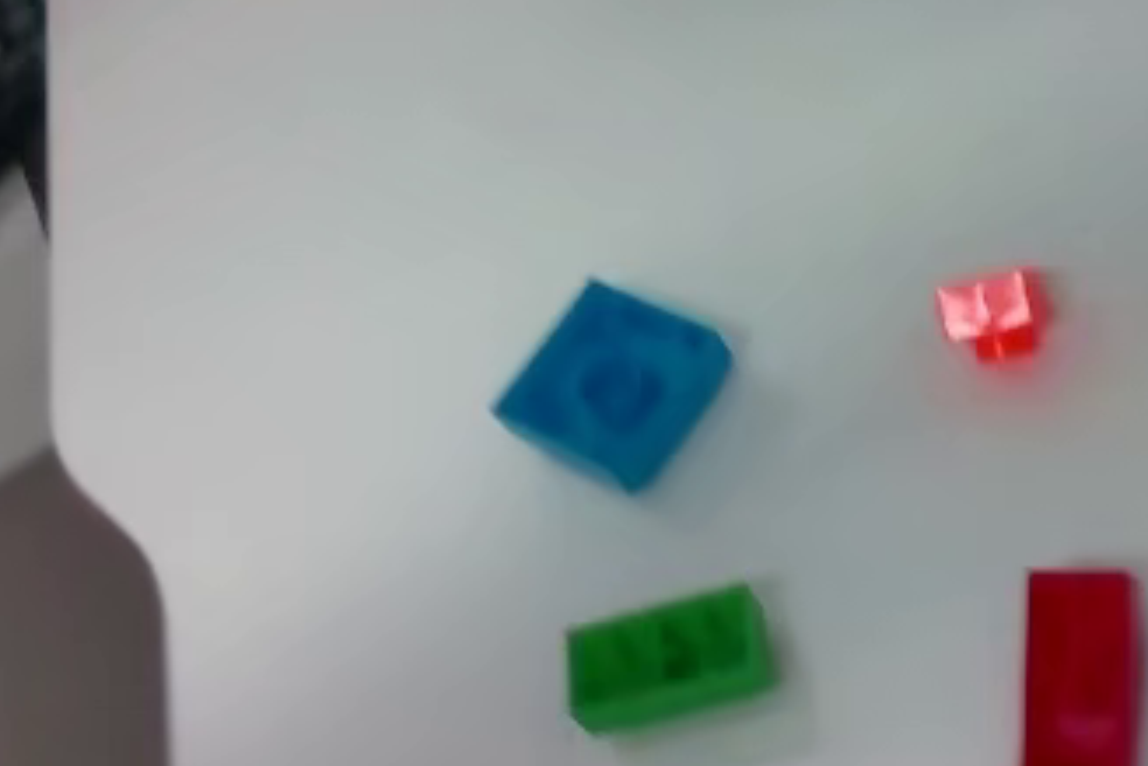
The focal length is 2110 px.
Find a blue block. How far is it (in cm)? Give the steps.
Position in the image: (610, 379)
Opposite edges: (565, 462), (668, 308)
Apparent size = √((668 - 565)² + (462 - 308)²) = 185 px
Actual size ≈ 3.3 cm
Distance = focal length × actual size / apparent size = 2110 × 3.3 / 185 = 37.6 cm
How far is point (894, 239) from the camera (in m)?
0.378
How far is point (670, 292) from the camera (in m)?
0.391
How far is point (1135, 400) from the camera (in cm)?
34.0
